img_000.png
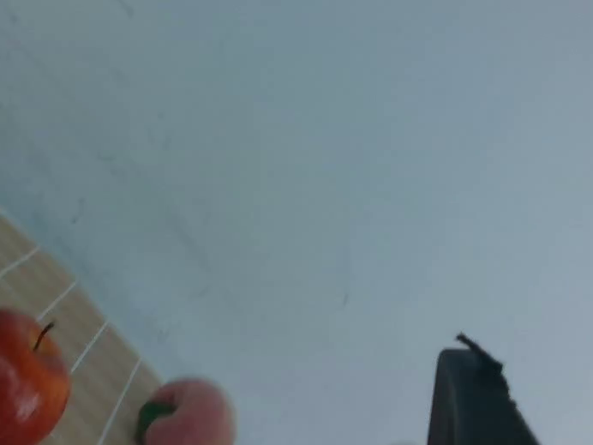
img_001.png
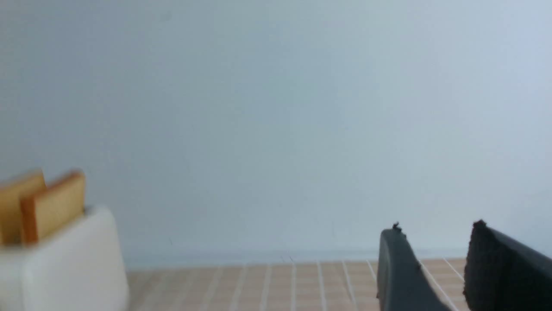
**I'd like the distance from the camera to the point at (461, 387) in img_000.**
The depth of the point at (461, 387) in img_000 is 0.103m.

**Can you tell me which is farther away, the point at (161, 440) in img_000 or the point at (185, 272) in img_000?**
Of the point at (161, 440) in img_000 and the point at (185, 272) in img_000, the more distant from the viewpoint is the point at (185, 272) in img_000.

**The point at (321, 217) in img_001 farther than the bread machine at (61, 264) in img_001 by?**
Seen from the camera, the point at (321, 217) in img_001 lies further off than the bread machine at (61, 264) in img_001 by about 0.261m.

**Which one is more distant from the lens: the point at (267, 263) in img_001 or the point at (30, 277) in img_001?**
Between the point at (267, 263) in img_001 and the point at (30, 277) in img_001, the one lying at greater depth is the point at (267, 263) in img_001.

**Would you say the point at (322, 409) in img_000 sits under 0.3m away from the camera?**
no

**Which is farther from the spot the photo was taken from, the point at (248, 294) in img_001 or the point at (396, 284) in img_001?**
Looking at the point at (248, 294) in img_001 and the point at (396, 284) in img_001, the one further back is the point at (248, 294) in img_001.

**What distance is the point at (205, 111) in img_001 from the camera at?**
Seen from the camera, the point at (205, 111) in img_001 lies at a depth of 0.680m.

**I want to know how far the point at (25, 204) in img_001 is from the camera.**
The distance from the camera to the point at (25, 204) in img_001 is 0.430m.

